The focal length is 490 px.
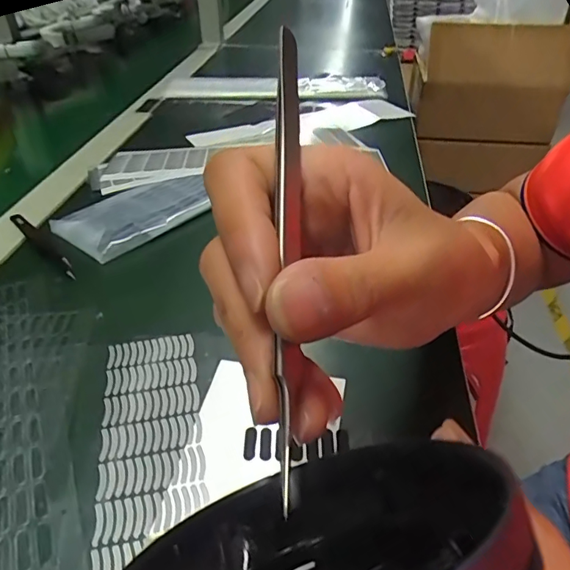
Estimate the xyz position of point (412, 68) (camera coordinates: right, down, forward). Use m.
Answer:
(0.374, -0.635, 1.432)

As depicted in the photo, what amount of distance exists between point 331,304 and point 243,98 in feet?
2.098

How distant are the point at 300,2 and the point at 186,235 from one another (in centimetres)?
250.9

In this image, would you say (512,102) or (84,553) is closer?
(84,553)

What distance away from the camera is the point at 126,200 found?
448 millimetres

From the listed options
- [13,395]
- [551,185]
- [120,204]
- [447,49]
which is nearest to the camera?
[13,395]

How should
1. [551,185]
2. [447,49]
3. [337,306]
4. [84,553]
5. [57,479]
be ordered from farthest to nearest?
[447,49] > [551,185] > [57,479] > [84,553] > [337,306]

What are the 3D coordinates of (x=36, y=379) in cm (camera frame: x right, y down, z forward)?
(-14.9, 5.7, 29.4)

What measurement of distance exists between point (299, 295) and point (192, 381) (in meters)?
0.190

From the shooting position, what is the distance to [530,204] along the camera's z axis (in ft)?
1.200

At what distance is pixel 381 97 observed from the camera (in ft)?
2.380

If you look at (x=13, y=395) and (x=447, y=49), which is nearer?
(x=13, y=395)

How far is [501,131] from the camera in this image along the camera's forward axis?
4.241ft

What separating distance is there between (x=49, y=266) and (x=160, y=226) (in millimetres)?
96

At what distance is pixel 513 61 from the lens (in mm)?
1265

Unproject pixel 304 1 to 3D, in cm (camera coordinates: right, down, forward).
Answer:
(10.0, -147.5, 254.5)

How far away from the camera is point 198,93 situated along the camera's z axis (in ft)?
2.320

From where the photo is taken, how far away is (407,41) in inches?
97.71

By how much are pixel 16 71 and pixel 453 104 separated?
0.971 metres

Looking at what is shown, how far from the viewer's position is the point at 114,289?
0.365m

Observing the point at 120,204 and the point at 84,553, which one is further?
the point at 120,204

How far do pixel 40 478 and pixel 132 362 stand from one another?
0.083 m

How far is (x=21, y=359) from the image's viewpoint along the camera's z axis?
0.306 meters
